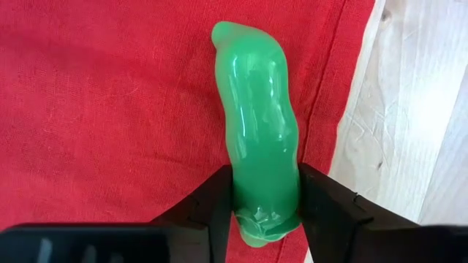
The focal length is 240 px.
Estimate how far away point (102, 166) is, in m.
0.10
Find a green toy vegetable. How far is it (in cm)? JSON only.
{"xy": [255, 109], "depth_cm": 8.0}
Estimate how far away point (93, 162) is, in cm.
9.4
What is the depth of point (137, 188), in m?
0.10
